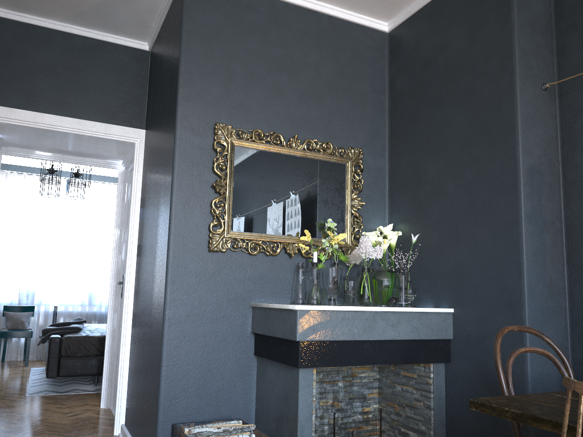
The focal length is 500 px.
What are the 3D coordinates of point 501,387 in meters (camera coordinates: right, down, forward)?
(0.75, 0.58, 1.81)

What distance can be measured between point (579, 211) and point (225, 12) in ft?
7.62

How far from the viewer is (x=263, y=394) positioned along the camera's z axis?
112 inches

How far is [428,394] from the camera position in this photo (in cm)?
283

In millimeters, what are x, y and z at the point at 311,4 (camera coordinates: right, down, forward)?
(133, -1501, 3407)

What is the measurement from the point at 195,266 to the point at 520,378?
1.78 m

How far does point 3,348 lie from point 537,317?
7.34 meters

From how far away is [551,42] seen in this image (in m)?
2.76

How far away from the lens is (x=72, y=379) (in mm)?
5860

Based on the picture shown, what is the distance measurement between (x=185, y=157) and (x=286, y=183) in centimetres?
64

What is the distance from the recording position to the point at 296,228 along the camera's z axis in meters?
3.16

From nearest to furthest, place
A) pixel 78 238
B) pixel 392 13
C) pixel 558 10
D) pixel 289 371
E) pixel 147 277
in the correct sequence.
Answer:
pixel 289 371 < pixel 558 10 < pixel 147 277 < pixel 392 13 < pixel 78 238

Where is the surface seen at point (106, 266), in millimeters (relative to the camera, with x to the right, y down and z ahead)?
(-2924, 634, 7989)

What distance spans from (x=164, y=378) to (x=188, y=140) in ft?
4.40

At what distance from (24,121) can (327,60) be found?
218cm

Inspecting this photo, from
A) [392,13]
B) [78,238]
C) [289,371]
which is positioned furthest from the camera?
[78,238]

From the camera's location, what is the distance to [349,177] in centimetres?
336

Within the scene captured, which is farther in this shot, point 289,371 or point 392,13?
point 392,13

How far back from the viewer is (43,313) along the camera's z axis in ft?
24.9

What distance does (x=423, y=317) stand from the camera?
2.78 metres

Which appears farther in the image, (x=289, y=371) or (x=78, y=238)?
(x=78, y=238)

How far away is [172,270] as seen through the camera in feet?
9.23

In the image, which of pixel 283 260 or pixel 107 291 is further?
pixel 107 291
